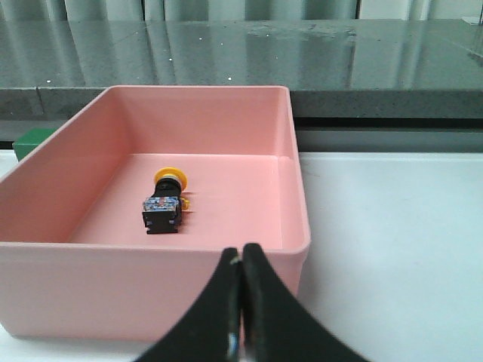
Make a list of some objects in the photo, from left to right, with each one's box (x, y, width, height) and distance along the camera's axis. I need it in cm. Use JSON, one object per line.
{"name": "pink plastic bin", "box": [0, 86, 309, 254], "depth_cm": 23.3}
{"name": "green box", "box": [13, 128, 43, 33], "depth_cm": 48.6}
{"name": "black and yellow object", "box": [143, 167, 46, 67], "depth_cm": 37.5}

